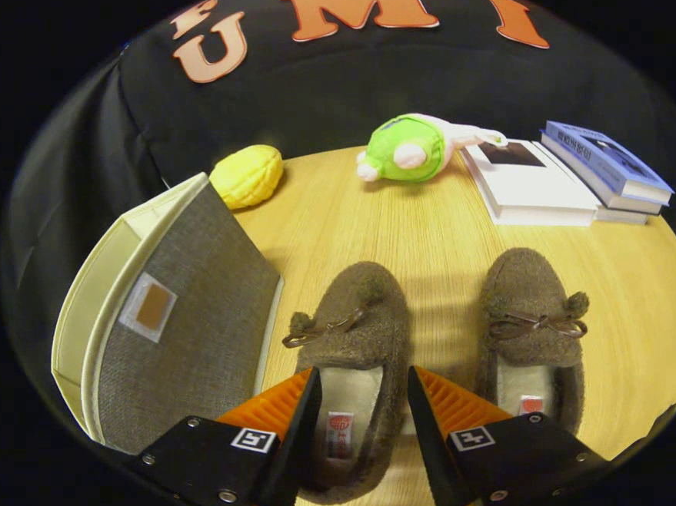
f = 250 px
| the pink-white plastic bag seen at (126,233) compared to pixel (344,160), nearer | not in view |
